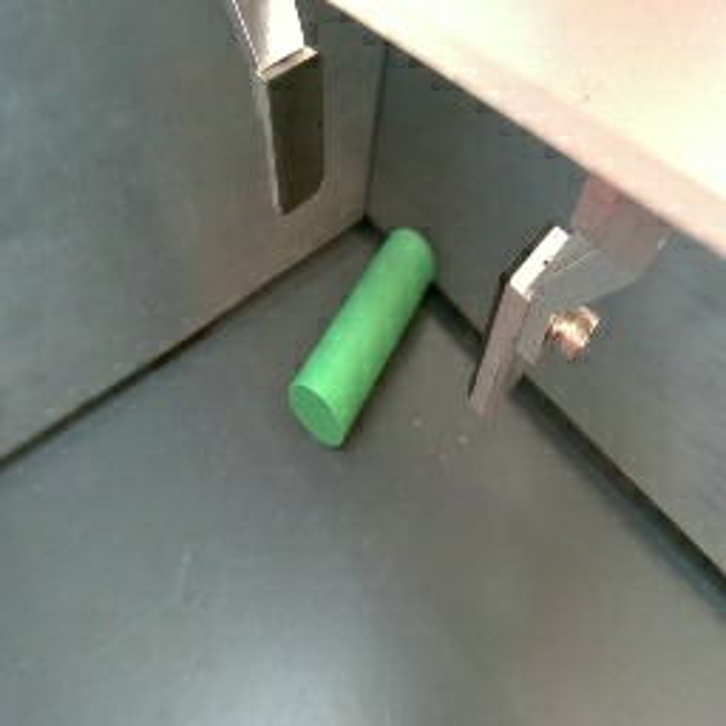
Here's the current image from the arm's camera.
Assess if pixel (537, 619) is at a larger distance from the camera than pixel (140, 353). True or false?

false

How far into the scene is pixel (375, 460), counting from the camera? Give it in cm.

It's about 22.1 centimeters away.

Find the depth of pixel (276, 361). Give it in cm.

25.4 centimeters.

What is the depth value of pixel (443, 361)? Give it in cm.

Close to 25.0 centimeters.

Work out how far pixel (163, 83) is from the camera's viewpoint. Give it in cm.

24.2 centimeters from the camera.

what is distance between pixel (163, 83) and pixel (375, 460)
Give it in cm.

Just about 19.2 centimeters.

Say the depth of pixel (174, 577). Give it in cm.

It's about 19.6 centimeters away.

